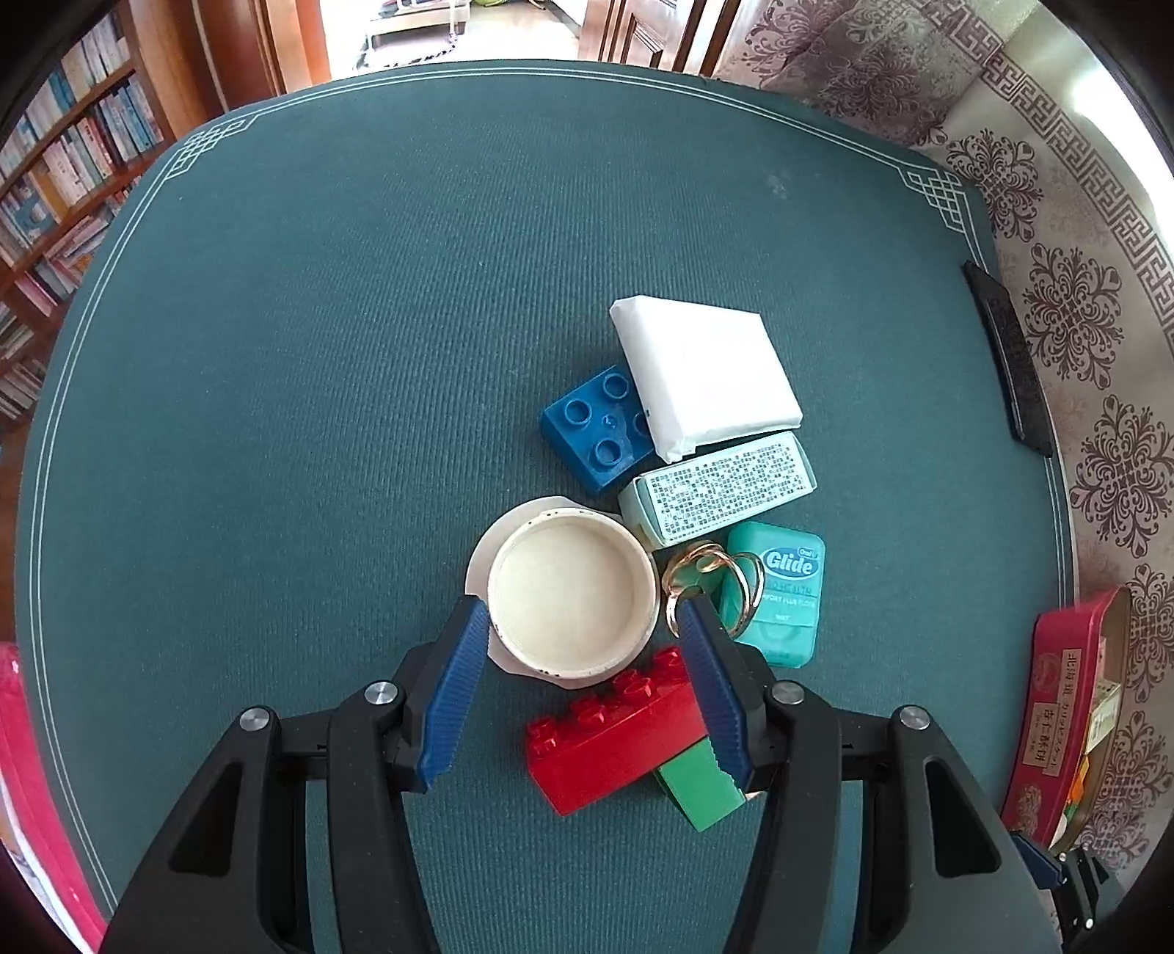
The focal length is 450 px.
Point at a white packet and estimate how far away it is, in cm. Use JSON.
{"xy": [705, 379], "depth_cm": 13.8}
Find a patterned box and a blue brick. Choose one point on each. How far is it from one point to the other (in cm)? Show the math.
Patterned box: at (723, 489), depth: about 13.7 cm
Blue brick: at (599, 437), depth: about 14.1 cm
Gap in the image plane: about 4.2 cm
Depth gap = 14.1 - 13.7 = 0.4 cm
Total distance = sqrt(gap in the image plane^2 + depth gap^2) = sqrt(4.2^2 + 0.4^2) = 4.2 cm
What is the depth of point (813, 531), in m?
0.165
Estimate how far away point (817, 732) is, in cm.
6.1
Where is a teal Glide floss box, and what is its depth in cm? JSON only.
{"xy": [782, 599], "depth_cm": 14.0}
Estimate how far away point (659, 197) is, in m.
0.195
